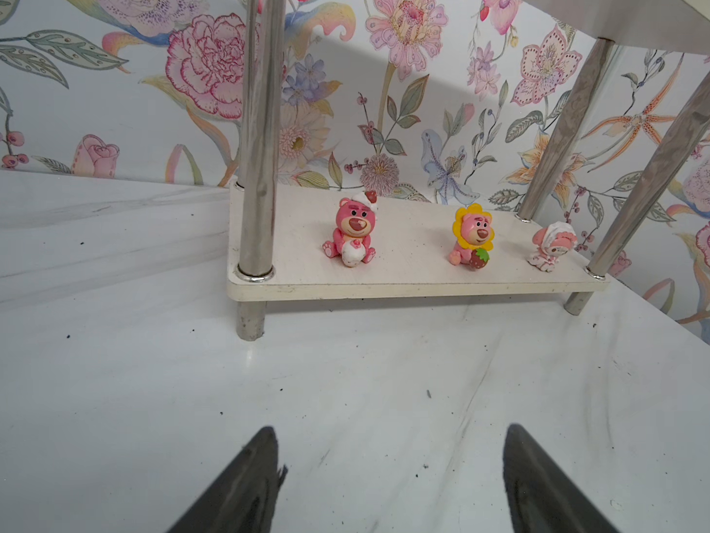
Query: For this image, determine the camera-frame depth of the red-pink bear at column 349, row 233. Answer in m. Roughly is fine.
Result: Its depth is about 0.30 m.
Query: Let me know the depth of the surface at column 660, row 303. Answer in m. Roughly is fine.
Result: Maybe 0.60 m.
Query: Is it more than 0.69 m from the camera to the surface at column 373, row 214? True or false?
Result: false
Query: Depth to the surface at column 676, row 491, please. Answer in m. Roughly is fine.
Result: That's 0.27 m.
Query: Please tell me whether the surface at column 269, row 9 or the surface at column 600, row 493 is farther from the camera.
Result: The surface at column 600, row 493 is further away.
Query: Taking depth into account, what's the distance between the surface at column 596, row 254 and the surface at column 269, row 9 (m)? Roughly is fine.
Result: 0.47 m
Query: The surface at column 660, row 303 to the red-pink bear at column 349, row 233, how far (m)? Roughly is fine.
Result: Around 0.71 m.
